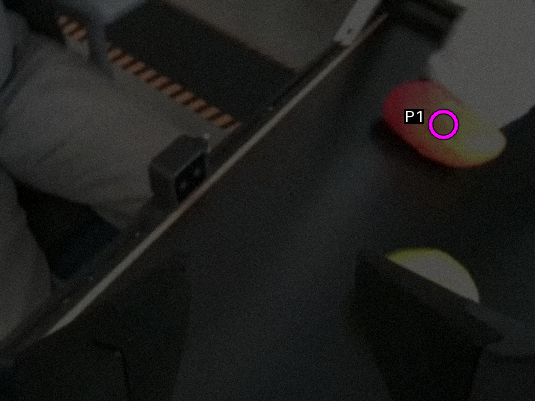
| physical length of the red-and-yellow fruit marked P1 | 114 millimeters |
